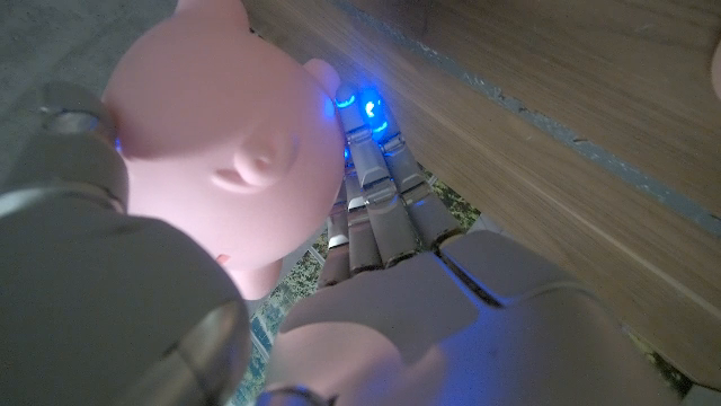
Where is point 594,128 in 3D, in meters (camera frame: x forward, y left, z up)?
(0.226, -0.215, 0.067)

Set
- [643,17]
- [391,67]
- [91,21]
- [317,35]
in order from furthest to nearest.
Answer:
[91,21], [317,35], [391,67], [643,17]

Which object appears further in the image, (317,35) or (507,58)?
(317,35)

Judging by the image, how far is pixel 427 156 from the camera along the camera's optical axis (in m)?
0.503

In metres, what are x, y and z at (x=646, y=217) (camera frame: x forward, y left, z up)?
(0.250, -0.288, -0.007)

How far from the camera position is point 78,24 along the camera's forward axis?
21.85 inches

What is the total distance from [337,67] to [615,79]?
1.456ft

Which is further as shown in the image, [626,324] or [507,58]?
[626,324]

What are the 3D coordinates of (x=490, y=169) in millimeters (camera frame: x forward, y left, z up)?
(382, -206, 54)

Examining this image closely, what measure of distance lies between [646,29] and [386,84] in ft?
1.026

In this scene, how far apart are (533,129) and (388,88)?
0.241 meters

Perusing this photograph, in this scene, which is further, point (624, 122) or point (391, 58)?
point (391, 58)

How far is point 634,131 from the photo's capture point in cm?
20.5

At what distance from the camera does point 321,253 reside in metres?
0.535

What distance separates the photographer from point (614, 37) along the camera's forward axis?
0.571 feet

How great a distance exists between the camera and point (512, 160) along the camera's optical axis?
1.094ft

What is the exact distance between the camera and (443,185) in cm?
53.1

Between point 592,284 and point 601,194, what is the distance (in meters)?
0.209

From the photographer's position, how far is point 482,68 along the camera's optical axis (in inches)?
10.54

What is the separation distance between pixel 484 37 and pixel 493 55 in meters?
0.019

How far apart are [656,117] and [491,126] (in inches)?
5.63

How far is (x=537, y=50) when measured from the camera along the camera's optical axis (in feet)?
0.708

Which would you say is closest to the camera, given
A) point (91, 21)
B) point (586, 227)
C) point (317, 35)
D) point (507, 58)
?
point (507, 58)
